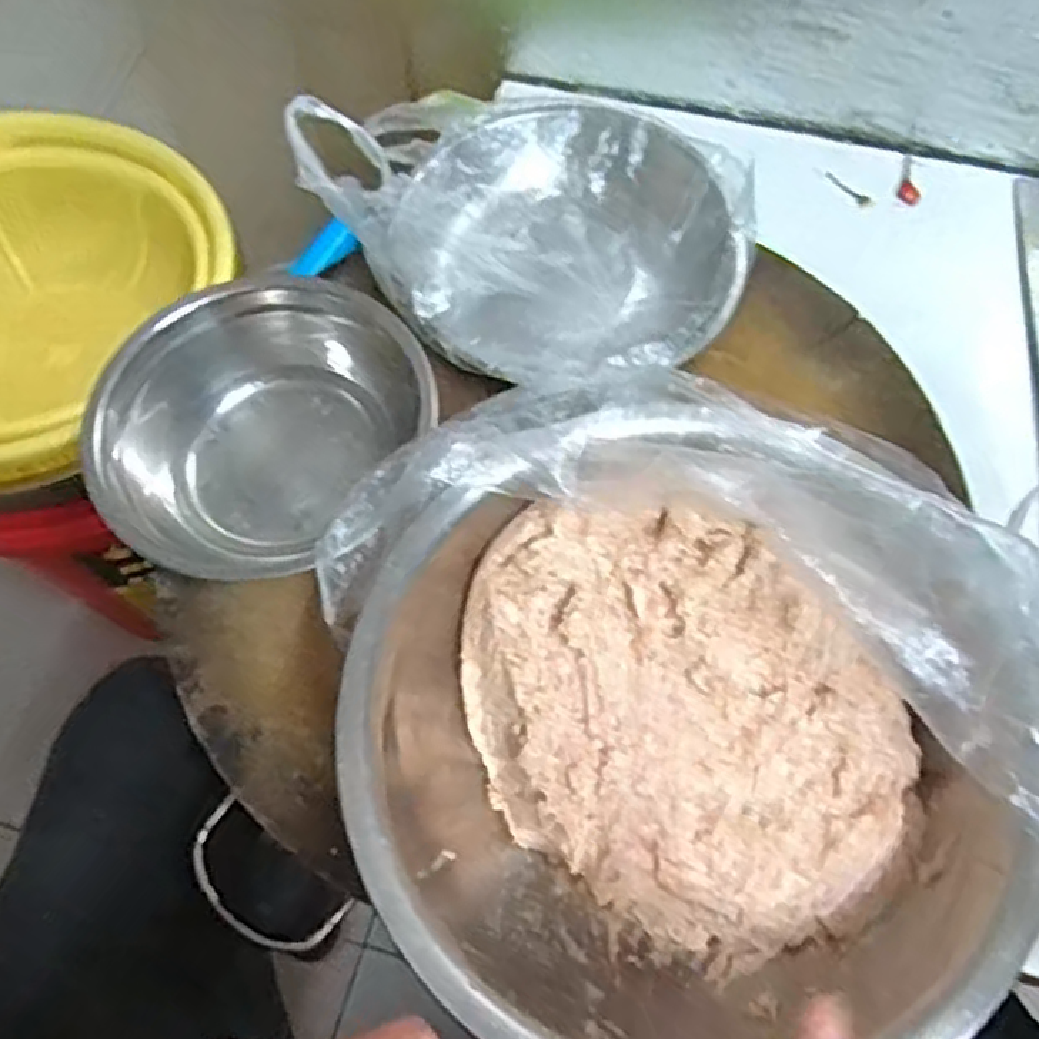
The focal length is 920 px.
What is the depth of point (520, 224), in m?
0.485
